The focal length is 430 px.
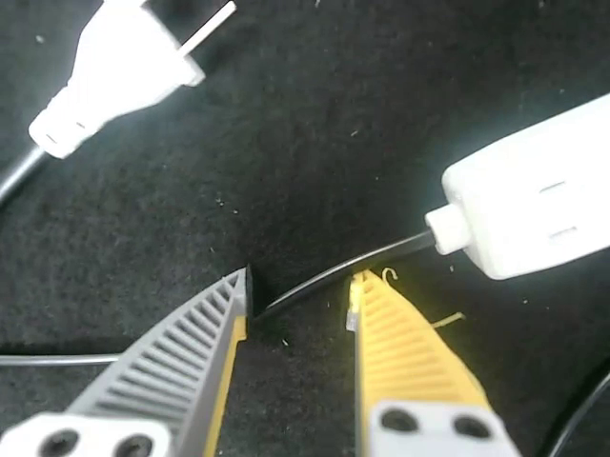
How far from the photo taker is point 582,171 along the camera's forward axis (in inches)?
3.54

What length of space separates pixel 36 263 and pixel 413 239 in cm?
9.6

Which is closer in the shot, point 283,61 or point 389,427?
point 389,427

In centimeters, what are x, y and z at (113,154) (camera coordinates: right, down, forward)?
(-4.3, -1.6, 10.4)

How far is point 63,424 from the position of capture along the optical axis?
7.0cm

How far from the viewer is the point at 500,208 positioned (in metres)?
0.094

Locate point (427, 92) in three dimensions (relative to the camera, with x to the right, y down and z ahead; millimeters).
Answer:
(32, -31, 103)

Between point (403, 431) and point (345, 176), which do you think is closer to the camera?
point (403, 431)

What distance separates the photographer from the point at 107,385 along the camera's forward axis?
8.3cm

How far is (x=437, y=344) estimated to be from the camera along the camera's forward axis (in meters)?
0.093

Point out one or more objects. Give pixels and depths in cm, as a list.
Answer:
- white outlet socket (530, 212): 9.3 cm

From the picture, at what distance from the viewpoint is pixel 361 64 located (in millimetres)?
100

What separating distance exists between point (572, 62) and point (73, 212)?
0.411 feet

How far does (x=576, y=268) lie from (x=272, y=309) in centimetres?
8.4

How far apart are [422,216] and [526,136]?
0.099 feet

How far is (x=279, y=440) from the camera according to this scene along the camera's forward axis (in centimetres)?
13.4

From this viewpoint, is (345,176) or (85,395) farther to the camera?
(345,176)

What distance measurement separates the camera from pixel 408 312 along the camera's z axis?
0.103 meters
